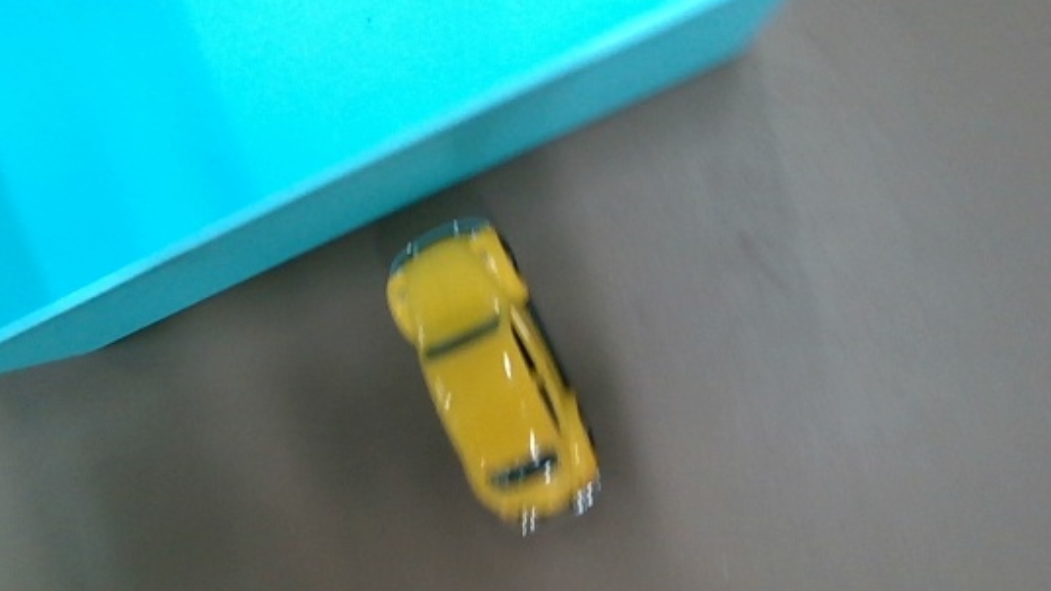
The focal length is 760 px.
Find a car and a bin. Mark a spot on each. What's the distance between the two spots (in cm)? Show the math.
Car: pixel (492, 376), depth: about 25.8 cm
Bin: pixel (259, 55), depth: about 29.7 cm
Offset in the image plane: about 15.4 cm
Depth offset = 29.7 - 25.8 = 3.9 cm
Total distance = sqrt(offset in the image plane^2 + depth offset^2) = sqrt(15.4^2 + 3.9^2) = 15.9 cm
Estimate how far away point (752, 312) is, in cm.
27.3
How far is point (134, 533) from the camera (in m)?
0.326
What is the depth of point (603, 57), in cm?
18.5
